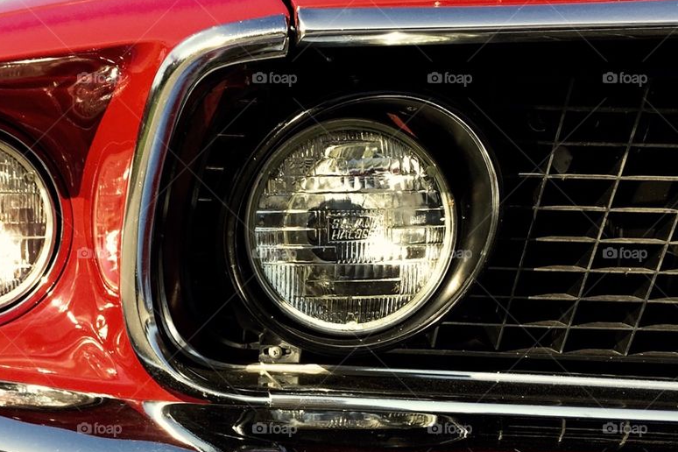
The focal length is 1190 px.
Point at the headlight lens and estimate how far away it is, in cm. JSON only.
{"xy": [350, 228], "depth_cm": 80.9}
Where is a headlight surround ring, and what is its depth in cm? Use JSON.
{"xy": [455, 177], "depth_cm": 80.5}
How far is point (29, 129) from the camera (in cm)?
81.3
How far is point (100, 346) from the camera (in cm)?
84.0
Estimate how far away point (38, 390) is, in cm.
83.7
